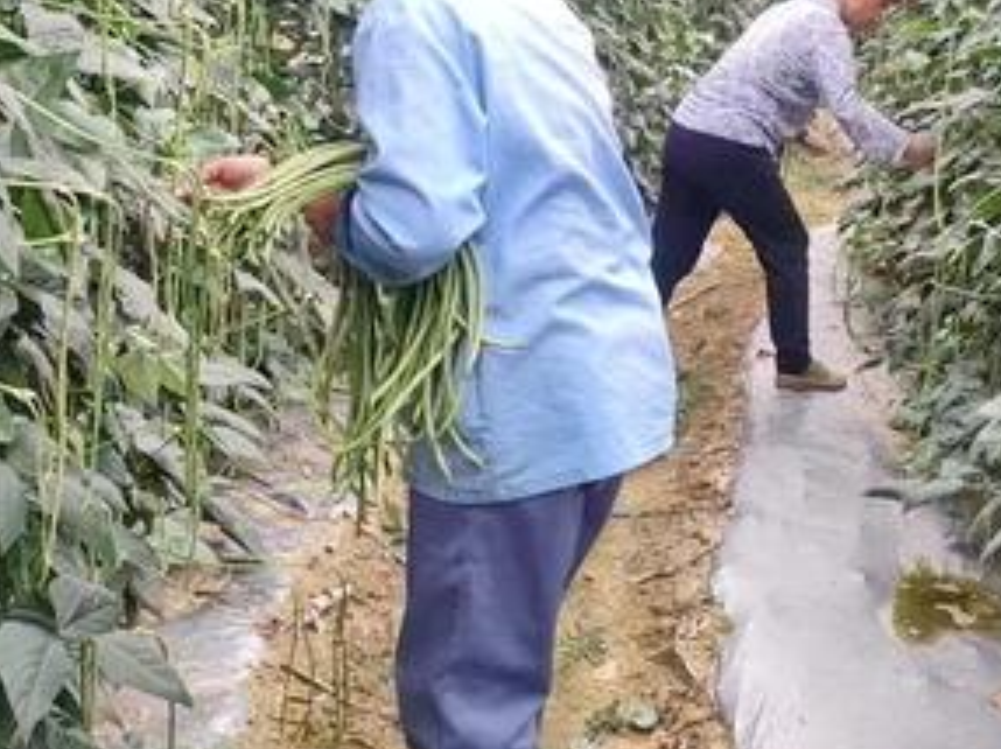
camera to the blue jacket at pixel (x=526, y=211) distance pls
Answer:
I'd estimate 2.60 metres.
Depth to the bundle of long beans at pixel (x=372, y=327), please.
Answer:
Looks like 2.64 metres.
